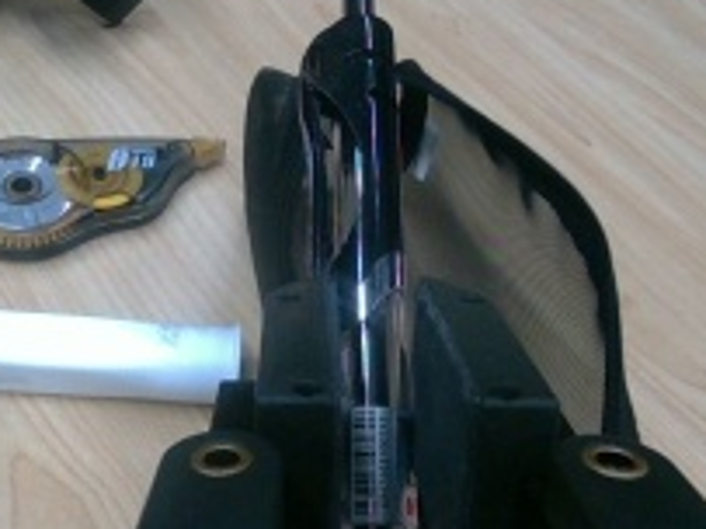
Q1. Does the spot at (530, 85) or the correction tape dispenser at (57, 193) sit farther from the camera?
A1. the spot at (530, 85)

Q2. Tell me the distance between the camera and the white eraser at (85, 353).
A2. 21.8 centimetres

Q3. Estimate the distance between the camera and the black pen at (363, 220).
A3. 12.3 centimetres

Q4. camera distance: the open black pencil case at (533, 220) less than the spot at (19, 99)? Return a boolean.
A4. true

